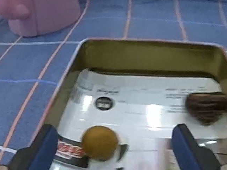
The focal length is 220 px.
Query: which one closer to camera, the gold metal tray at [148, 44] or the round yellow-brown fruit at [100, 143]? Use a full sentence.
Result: Out of the gold metal tray at [148, 44] and the round yellow-brown fruit at [100, 143], closest to the camera is the round yellow-brown fruit.
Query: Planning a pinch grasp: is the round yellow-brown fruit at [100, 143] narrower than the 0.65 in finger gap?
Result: no
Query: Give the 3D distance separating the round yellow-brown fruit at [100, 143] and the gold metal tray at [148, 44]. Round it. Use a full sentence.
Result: The vector from the round yellow-brown fruit at [100, 143] to the gold metal tray at [148, 44] has a length of 0.11 m.
